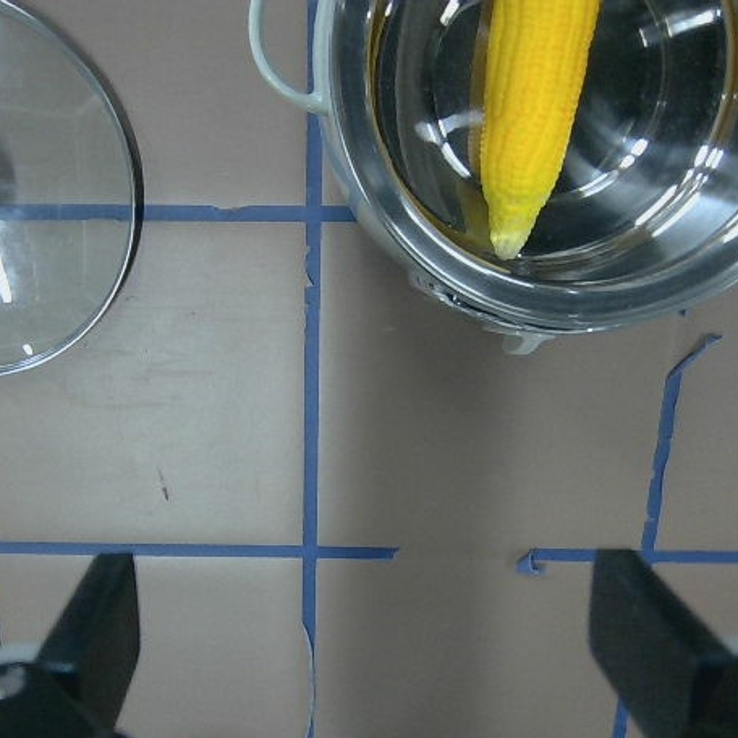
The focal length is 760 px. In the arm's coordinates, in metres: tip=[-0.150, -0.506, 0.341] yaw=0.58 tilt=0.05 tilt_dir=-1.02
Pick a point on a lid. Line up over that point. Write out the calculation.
Lid: at (21, 275)
Where the gripper would land: (338, 312)
Offset right in the picture ≈ -0.204 m
Offset up in the picture ≈ 0.027 m
Picture right, in the arm's axes = (cos(yaw), sin(yaw)) = (cos(0.58), sin(0.58)) = (0.836, 0.548)
Picture up, in the arm's axes = (-sin(yaw), cos(yaw)) = (-0.548, 0.836)
Move = offset right * picture right + offset up * picture up = -0.204 * (0.836, 0.548) + 0.027 * (-0.548, 0.836) = (-0.185, -0.089) m
Target = tip + move = (-0.150, -0.506) + (-0.185, -0.089) = (-0.335, -0.595) m
Distance to move = sqrt((-0.185)^2 + (-0.089)^2) = 0.205 m
Already lined up (within 0.02 m)? 0.205 >= 0.02, so no
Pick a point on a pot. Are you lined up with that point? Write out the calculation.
Pot: at (554, 316)
Where the gripper would land: (338, 312)
Offset right in the picture ≈ 0.099 m
Offset up in the picture ≈ 0.018 m
Picture right, in the arm's axes = (cos(yaw), sin(yaw)) = (cos(0.58), sin(0.58)) = (0.836, 0.548)
Picture up, in the arm's axes = (-sin(yaw), cos(yaw)) = (-0.548, 0.836)
Move = offset right * picture right + offset up * picture up = 0.099 * (0.836, 0.548) + 0.018 * (-0.548, 0.836) = (0.073, 0.069) m
Target = tip + move = (-0.150, -0.506) + (0.073, 0.069) = (-0.077, -0.437) m
Distance to move = sqrt(0.073^2 + 0.069^2) = 0.100 m
Lined up (within 0.02 m)? 0.100 >= 0.02, so no
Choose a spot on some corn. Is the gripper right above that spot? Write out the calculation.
Corn: at (530, 97)
Where the gripper would land: (338, 312)
Offset right in the picture ≈ 0.088 m
Offset up in the picture ≈ 0.117 m
Picture right, in the arm's axes = (cos(yaw), sin(yaw)) = (cos(0.58), sin(0.58)) = (0.836, 0.548)
Picture up, in the arm's axes = (-sin(yaw), cos(yaw)) = (-0.548, 0.836)
Move = offset right * picture right + offset up * picture up = 0.088 * (0.836, 0.548) + 0.117 * (-0.548, 0.836) = (0.009, 0.146) m
Target = tip + move = (-0.150, -0.506) + (0.009, 0.146) = (-0.141, -0.360) m
Distance to move = sqrt(0.009^2 + 0.146^2) = 0.146 m
Lined up (within 0.02 m)? 0.146 >= 0.02, so no
